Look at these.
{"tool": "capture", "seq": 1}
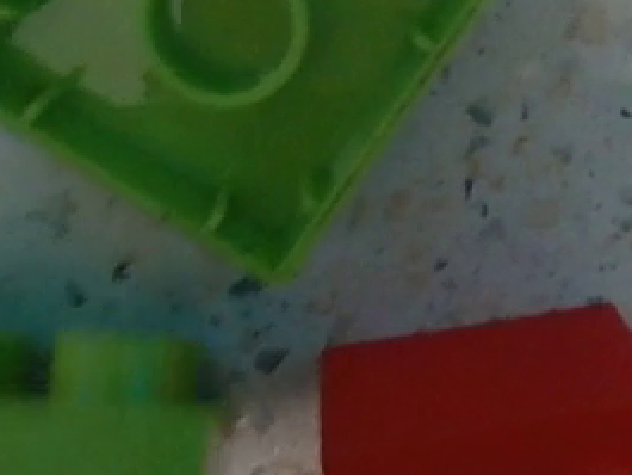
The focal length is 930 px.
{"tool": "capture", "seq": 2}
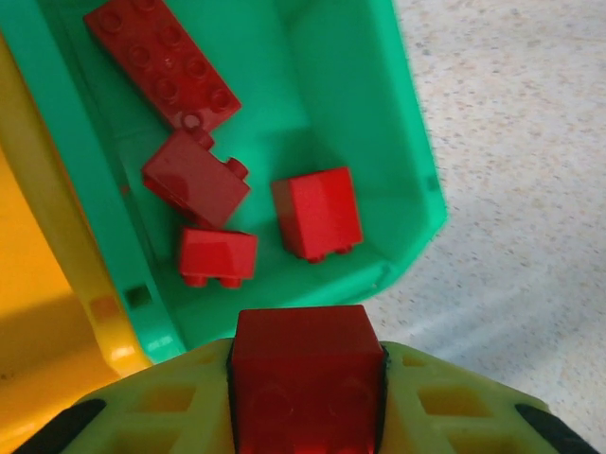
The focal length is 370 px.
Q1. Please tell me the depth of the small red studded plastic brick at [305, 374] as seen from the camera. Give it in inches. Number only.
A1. 2.8

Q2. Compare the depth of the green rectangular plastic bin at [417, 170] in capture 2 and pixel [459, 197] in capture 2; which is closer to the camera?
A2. green rectangular plastic bin at [417, 170] in capture 2

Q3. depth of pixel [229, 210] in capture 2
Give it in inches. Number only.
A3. 5.0

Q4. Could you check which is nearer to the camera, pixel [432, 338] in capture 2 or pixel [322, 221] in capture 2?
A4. pixel [322, 221] in capture 2

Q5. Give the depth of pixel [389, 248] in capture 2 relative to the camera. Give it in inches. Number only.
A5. 6.8

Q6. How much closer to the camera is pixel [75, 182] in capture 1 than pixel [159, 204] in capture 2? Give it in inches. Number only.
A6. 3.4

